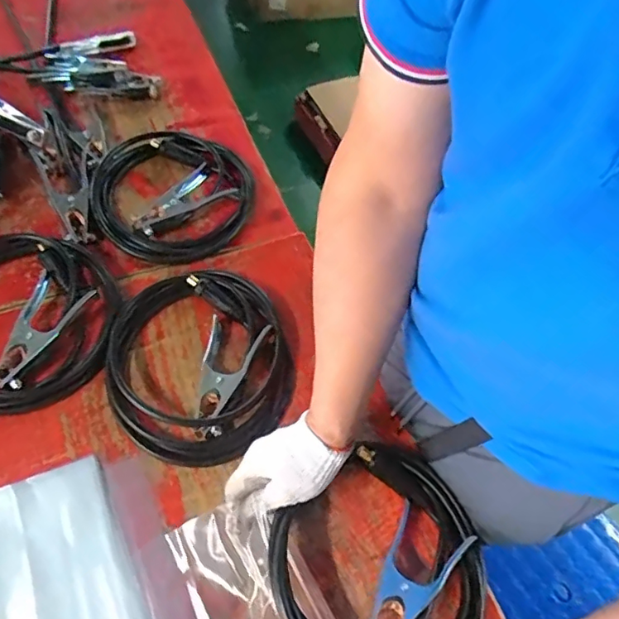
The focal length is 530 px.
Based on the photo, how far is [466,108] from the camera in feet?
1.01

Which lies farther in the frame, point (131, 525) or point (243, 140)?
point (243, 140)

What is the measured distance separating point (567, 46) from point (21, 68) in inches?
36.77

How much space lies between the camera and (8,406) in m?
0.59

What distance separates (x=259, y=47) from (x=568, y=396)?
2222 mm

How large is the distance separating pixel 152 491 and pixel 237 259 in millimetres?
336

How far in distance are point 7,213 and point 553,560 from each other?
0.93m

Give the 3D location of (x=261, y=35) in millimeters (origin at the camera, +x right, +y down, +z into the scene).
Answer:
(-210, -1144, 2255)

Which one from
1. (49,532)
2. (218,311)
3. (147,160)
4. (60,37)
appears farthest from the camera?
(60,37)

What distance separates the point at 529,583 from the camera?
74.7cm

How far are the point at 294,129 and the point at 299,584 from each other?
5.924ft

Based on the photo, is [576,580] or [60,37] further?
[60,37]

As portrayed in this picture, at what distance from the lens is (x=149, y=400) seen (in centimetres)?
62.6

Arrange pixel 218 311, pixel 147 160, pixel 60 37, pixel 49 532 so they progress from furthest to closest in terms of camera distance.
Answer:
pixel 60 37
pixel 147 160
pixel 218 311
pixel 49 532

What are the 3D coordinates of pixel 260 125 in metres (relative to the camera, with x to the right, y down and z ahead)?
(-0.195, -0.705, 2.047)

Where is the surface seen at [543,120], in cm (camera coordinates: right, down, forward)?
(11.1, -9.0, 26.7)

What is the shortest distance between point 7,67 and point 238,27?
5.175 ft

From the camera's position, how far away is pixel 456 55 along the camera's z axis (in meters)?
0.29

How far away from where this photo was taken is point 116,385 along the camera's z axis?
2.081 ft

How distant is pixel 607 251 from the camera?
26.6cm

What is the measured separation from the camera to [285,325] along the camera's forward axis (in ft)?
2.29

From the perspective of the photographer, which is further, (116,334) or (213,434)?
(116,334)

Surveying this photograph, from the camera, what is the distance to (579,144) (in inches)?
10.02
